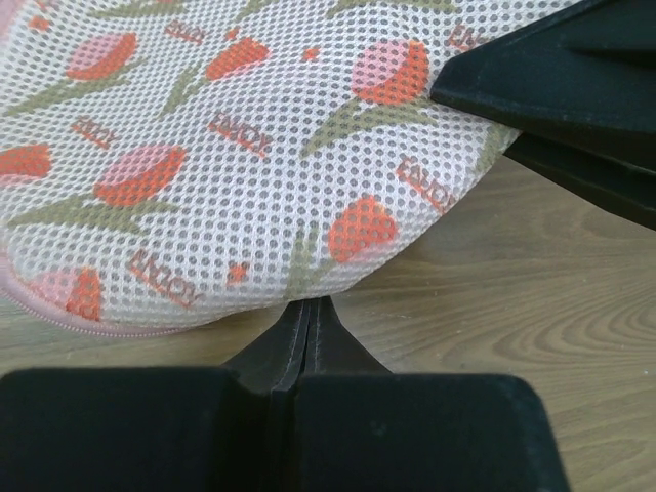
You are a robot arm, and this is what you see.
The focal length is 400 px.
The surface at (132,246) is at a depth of 0.122m.
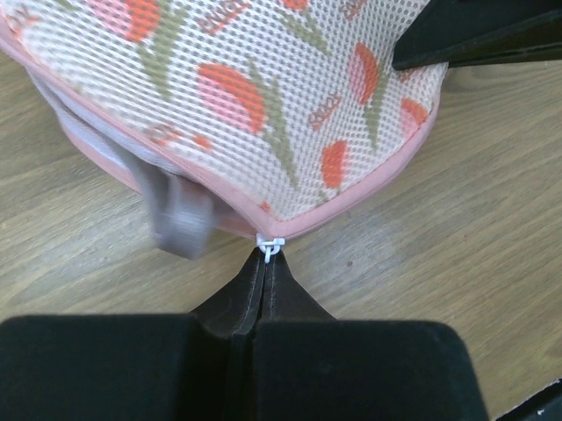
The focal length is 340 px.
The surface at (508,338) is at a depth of 0.199m.
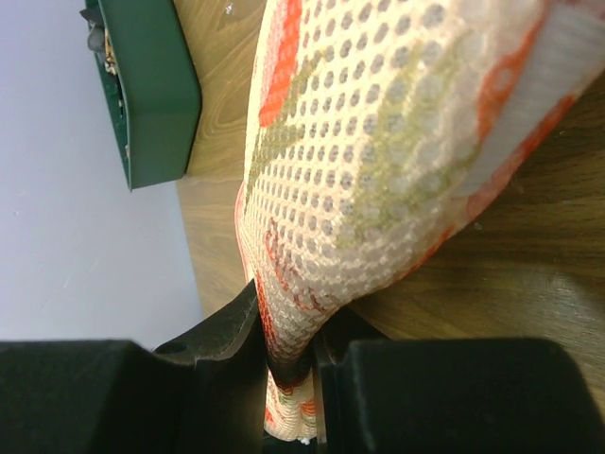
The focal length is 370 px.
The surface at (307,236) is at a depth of 0.074m.
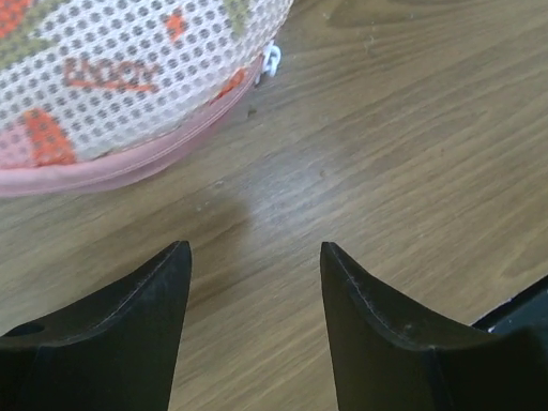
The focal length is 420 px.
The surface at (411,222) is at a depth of 0.223m.
